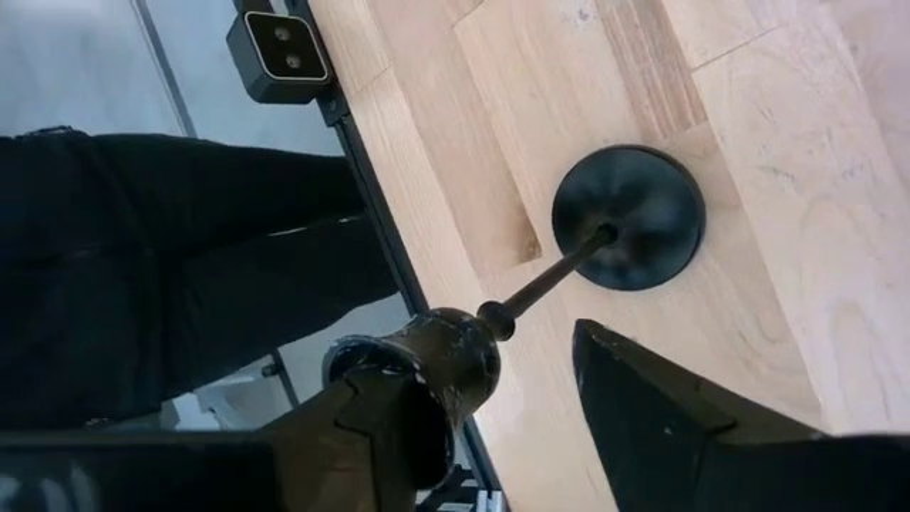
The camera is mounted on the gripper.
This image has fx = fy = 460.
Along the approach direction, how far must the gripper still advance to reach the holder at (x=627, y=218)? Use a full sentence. For the fingertips to be even with the holder at (x=627, y=218), the arm must advance 10.3 cm.
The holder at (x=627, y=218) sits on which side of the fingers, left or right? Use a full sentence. With respect to the fingers, the holder at (x=627, y=218) is located on the right.
